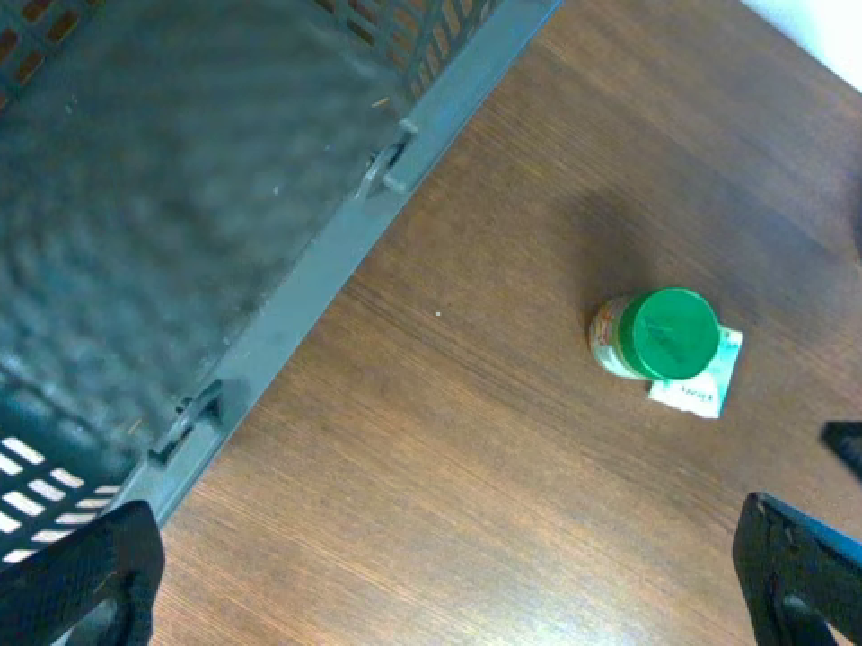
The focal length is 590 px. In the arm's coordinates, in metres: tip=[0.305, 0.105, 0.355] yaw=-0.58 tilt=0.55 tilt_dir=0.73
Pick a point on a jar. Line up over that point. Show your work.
Jar: pixel (656, 332)
Spot straight below the gripper: (377, 399)
Error right in the picture ~ 0.189 m
Error up in the picture ~ 0.052 m
Picture right, in the arm's axes = (cos(yaw), sin(yaw)) = (cos(-0.58), sin(-0.58)) = (0.836, -0.548)
Picture up, in the arm's axes = (-sin(yaw), cos(yaw)) = (0.548, 0.836)
Move = error right * picture right + error up * picture up = 0.189 * (0.836, -0.548) + 0.052 * (0.548, 0.836) = (0.186, -0.060) m
New position = tip + move = (0.305, 0.105) + (0.186, -0.060) = (0.491, 0.045) m
Length of the move = sqrt(0.186**2 + (-0.060)**2) = 0.195 m
Lined up before moving (within 0.02 m)? 0.195 >= 0.02, so no
